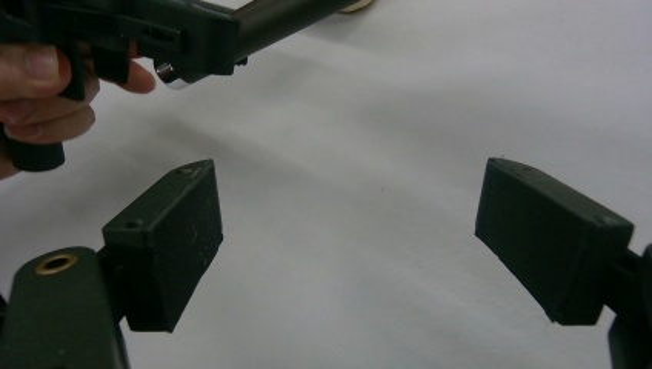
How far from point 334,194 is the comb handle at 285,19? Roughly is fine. 10 centimeters
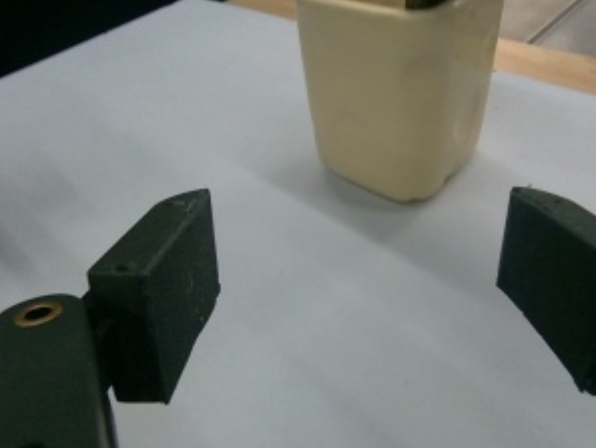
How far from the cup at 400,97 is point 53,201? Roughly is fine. 24 centimeters
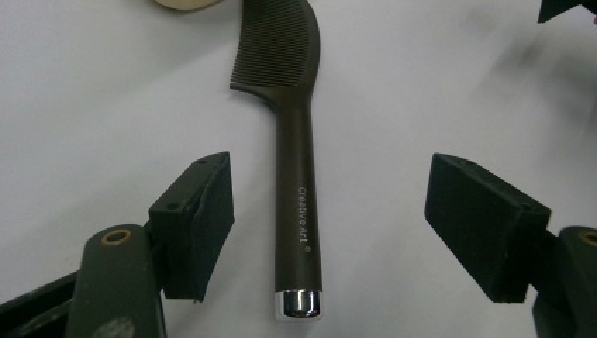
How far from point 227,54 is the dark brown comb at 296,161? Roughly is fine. 9 centimeters
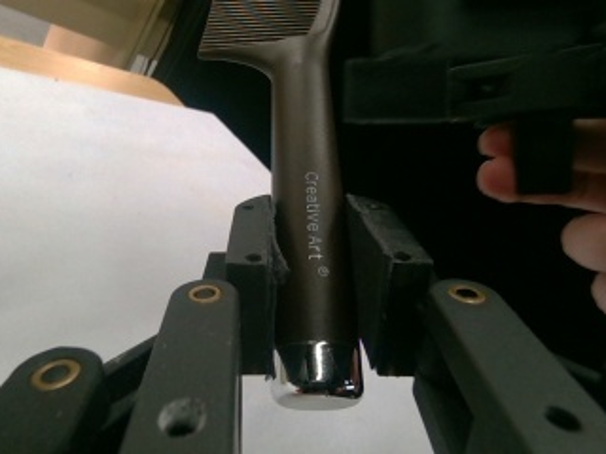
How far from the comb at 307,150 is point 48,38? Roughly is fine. 176 centimeters
